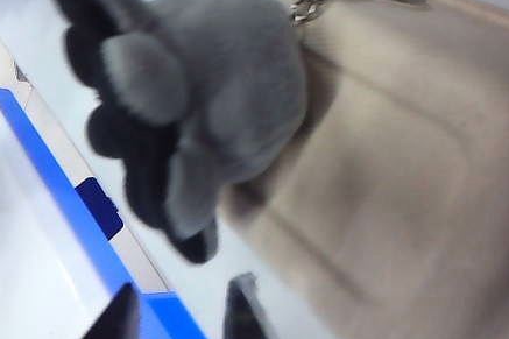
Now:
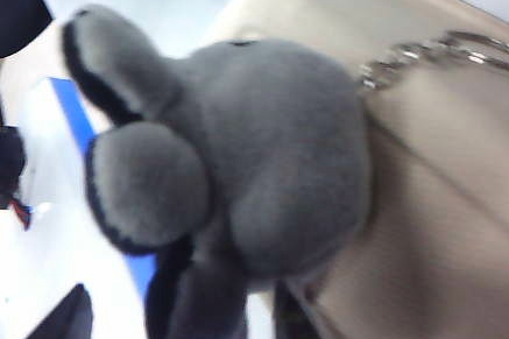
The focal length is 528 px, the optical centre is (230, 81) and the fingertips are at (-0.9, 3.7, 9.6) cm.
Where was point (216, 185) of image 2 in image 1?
[193, 85]
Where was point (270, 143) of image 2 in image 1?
[231, 52]
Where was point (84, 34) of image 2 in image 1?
out of view
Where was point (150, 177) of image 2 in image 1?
[151, 67]
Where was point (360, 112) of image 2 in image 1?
[294, 36]
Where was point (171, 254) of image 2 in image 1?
[161, 142]
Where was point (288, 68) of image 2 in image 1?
out of view
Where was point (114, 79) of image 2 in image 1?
[109, 0]
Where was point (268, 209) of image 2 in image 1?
[234, 102]
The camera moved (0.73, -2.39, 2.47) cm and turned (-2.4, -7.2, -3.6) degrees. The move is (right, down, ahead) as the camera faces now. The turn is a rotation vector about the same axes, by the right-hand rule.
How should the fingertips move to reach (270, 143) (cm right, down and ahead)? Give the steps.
In image 1: (231, 52)
Lens distortion: small
Corrected for the turn = (231, 52) rotated by (2.4, 7.2, 3.6) degrees = (300, 32)
Disparity in y = 32 - 143 = -111 px
Pixels from centre = 32 - 81 = -49 px
Depth = (focal length * move down - pixels from centre * move ahead) / disparity = (528 * (-2.39) - (-49) * 2.47) / (-111) = (-1261.92 - (-121.03)) / (-111) = -1140.89 / (-111) = 10.3 cm
Right of the camera = (x - centre x) * depth / focal length = (270 - 230) * 10.3 / 528 = 0.8 cm
Down from the camera = (y - centre y) * depth / focal length = (143 - 81) * 10.3 / 528 = 1.2 cm
Offset = (right, down, depth) - fingertips = (0.8, 1.2, 10.3) - (-0.9, 3.7, 9.6) = (1.7, -2.5, 0.7) cm
Between the fingers? no
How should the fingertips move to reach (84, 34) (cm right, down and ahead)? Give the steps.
In image 1: out of view, so can't triangulate
Depth ≈ 9.1 cm
Right of the camera = (x - centre x) * depth / focal length = (84 - 230) * 9.1 / 528 = -2.5 cm
Down from the camera = (y - centre y) * depth / focal length = (34 - 81) * 9.1 / 528 = -0.8 cm
Offset = (right, down, depth) - fingertips = (-2.5, -0.8, 9.1) - (-0.9, 3.7, 9.6) = (-1.6, -4.5, -0.5) cm
Between the fingers? no
